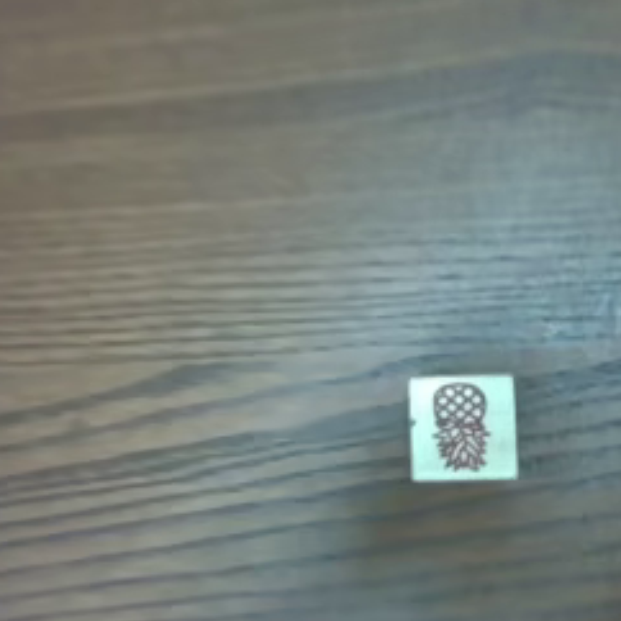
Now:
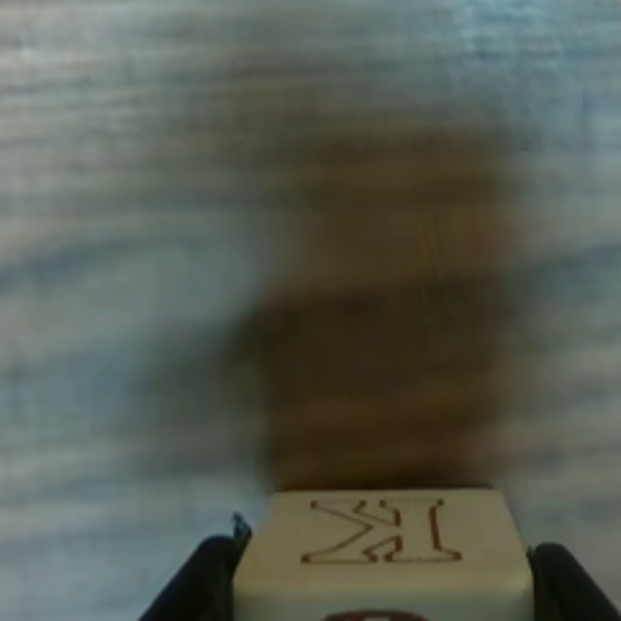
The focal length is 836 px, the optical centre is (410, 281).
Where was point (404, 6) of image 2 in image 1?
[538, 268]
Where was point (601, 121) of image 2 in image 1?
[617, 310]
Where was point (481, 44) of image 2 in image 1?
[568, 282]
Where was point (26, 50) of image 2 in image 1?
[395, 284]
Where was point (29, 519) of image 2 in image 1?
[380, 473]
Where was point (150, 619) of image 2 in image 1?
on the gripper
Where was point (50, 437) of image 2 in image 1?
[392, 437]
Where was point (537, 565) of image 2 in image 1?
on the gripper
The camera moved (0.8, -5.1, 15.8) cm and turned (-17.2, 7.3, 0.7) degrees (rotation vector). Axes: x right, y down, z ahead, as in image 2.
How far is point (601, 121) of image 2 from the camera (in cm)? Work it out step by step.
Match in image 1: (617, 310)
Lens distortion: small
Without the rotation = (617, 310) rotated by (17.2, -7.3, -0.7) degrees = (510, 54)
Parallax in x = 510 - 601 = -91 px
Pixels from centre = 510 - 410 = 100 px
Depth = (focal length * move right - pixels from centre * move ahead) / parallax = (836 * 0.8 - 100 * 15.8) / (-91) = (668.8 - 1580) / (-91) = -911.2 / (-91) = 10.0 cm
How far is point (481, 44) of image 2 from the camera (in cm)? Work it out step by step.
Match in image 1: (568, 282)
Lens distortion: small
Without the rotation = (568, 282) rotated by (17.2, -7.3, -0.7) degrees = (462, 24)
Parallax in y = 24 - 44 = -20 px
Pixels from centre = 24 - 281 = -257 px
Depth = (focal length * move down - pixels from centre * move ahead) / parallax = (836 * (-5.1) - (-257) * 15.8) / (-20) = (-4263.6 - (-4060.6)) / (-20) = -203 / (-20) = 10.2 cm
